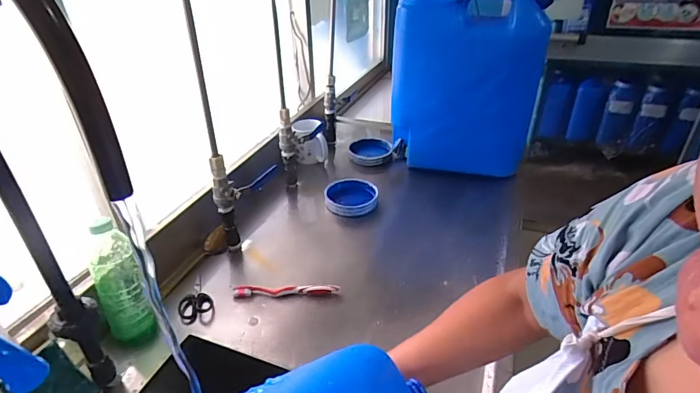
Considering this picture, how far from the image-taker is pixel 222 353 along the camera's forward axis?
629 millimetres

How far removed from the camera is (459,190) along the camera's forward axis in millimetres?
998

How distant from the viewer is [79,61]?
262mm

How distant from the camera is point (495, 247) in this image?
832 mm

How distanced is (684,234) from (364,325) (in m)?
0.51

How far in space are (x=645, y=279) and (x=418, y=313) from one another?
0.48 m

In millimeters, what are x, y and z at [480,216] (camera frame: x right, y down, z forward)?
(285, 44, 912)

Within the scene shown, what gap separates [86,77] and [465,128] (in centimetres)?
87.5

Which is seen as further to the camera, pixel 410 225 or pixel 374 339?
pixel 410 225

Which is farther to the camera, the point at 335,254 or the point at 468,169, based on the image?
the point at 468,169

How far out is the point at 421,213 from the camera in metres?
0.92

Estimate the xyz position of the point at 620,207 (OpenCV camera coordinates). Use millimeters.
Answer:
(189, 7, 291)

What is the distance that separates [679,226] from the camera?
0.24 metres

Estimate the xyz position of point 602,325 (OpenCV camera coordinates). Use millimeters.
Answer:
(158, 81, 260)

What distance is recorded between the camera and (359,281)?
75.3 centimetres

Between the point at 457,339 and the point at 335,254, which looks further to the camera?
the point at 335,254

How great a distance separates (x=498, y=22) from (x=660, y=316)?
811mm

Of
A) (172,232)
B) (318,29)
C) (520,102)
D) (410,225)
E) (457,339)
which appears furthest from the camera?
(318,29)

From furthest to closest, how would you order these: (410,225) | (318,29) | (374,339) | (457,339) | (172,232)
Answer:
(318,29) → (410,225) → (172,232) → (374,339) → (457,339)

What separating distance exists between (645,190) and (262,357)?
1.755ft

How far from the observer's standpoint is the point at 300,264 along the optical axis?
2.570 ft

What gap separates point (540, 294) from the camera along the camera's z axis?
38.6cm

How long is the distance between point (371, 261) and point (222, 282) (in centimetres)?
28.1
